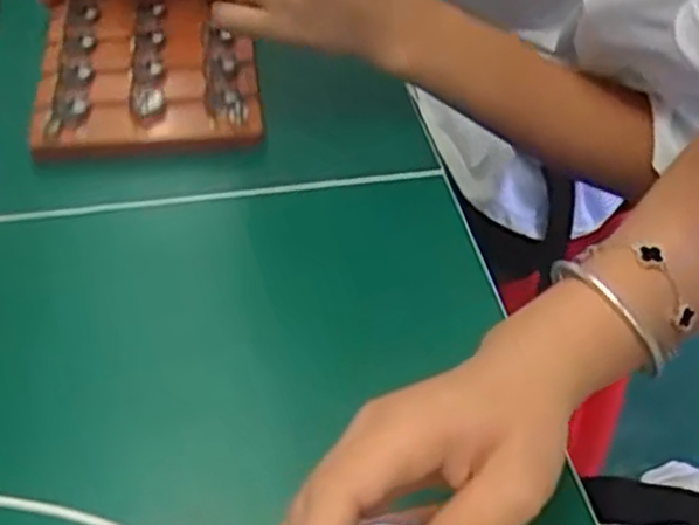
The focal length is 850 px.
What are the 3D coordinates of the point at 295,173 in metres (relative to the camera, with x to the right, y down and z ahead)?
(-0.035, -0.055, 0.530)

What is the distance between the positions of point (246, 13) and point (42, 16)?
0.763 feet

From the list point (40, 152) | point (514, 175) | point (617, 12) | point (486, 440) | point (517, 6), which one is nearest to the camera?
point (486, 440)

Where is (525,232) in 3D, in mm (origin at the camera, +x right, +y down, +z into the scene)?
(143, -25, 727)

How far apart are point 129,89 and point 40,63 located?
0.085m

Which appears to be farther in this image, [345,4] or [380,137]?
[380,137]

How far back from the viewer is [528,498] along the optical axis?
281mm

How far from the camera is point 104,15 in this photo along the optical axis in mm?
631

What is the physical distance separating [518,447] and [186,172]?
0.994ft

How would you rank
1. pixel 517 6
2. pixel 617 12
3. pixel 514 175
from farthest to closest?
pixel 514 175 → pixel 517 6 → pixel 617 12

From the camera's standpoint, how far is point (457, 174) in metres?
0.733

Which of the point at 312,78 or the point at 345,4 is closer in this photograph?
the point at 345,4

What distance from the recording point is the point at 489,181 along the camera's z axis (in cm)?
73.0

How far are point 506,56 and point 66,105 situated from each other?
0.278 meters

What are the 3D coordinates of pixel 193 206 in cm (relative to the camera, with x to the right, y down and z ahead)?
(-9.5, -3.4, 50.8)

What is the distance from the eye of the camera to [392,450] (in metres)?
0.267

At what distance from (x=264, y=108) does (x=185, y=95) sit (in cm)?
5.7

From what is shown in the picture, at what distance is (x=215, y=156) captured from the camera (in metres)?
0.525

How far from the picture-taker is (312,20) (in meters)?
0.488

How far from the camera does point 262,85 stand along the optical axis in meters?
0.556

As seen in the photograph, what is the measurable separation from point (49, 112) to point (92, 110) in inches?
1.09

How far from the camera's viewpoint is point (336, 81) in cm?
56.6

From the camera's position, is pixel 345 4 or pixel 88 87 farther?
pixel 88 87
